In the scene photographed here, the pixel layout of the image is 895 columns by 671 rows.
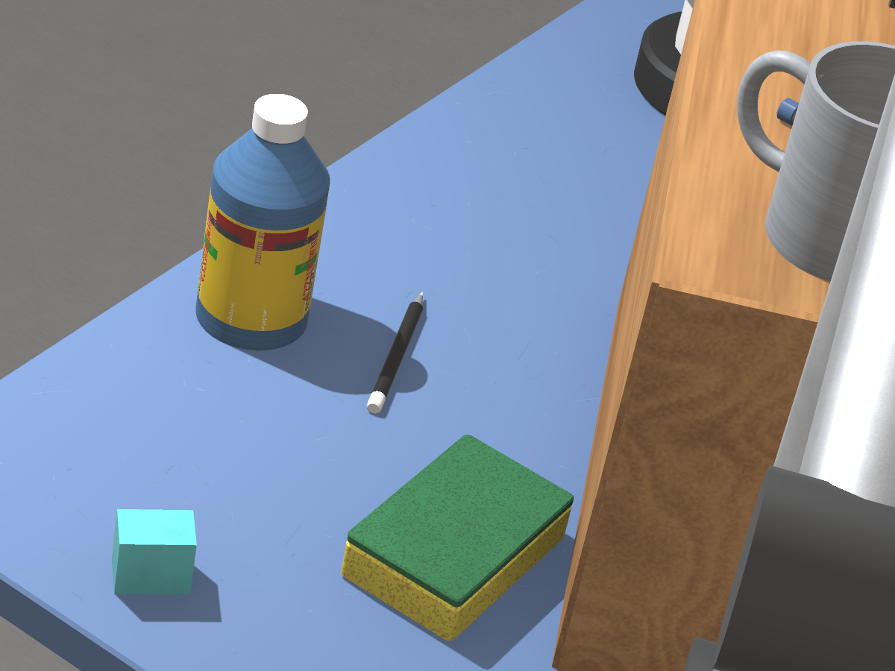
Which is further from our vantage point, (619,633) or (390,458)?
(390,458)

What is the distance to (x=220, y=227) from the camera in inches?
59.17

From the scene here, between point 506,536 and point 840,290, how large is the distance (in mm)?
376

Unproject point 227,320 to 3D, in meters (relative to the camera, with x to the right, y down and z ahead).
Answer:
(-0.128, -0.009, 1.535)

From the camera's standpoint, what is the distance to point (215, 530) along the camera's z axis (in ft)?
4.667

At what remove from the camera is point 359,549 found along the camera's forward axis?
4.566 ft

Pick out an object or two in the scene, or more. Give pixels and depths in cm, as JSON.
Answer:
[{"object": "mug", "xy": [819, 145], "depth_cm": 121.3}, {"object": "bottle", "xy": [263, 231], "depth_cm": 149.0}]

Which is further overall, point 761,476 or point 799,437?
point 761,476

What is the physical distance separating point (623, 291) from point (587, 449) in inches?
4.41

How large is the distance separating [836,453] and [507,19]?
2689 mm

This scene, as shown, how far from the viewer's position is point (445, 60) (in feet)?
11.124

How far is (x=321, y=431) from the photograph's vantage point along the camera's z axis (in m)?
1.499

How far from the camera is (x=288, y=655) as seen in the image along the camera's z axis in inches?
53.51

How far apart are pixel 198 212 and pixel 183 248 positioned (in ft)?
0.237

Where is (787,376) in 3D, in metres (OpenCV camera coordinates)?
(0.159, 0.019, 1.240)

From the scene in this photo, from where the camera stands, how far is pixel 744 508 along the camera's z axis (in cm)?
129.2

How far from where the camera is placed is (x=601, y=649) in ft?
4.479

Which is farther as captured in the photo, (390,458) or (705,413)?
(390,458)
